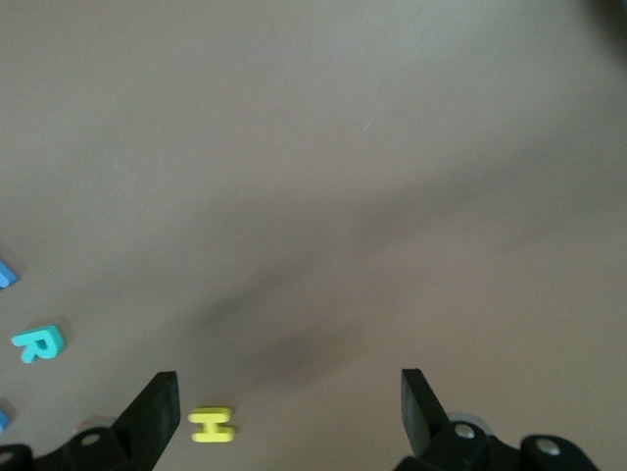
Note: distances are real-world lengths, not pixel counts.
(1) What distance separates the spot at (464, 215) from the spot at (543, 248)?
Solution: 6.1 cm
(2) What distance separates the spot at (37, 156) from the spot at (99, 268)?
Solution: 8.8 cm
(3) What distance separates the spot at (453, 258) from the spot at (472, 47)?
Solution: 13.5 cm
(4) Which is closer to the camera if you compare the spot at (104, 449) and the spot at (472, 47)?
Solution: The spot at (104, 449)
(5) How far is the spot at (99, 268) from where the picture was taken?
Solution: 28.3 cm
